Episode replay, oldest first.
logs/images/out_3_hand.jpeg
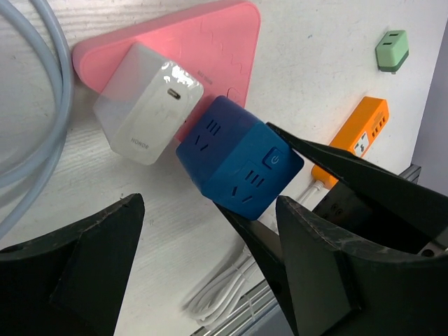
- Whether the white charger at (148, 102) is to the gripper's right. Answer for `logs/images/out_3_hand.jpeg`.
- No
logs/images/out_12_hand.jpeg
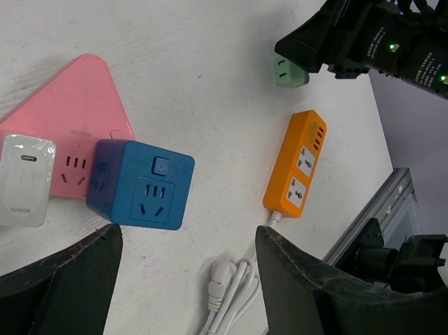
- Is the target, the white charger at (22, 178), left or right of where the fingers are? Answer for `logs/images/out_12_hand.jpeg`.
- That's left.
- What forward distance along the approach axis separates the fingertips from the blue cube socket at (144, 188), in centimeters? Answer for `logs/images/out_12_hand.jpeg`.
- About 7 centimetres.
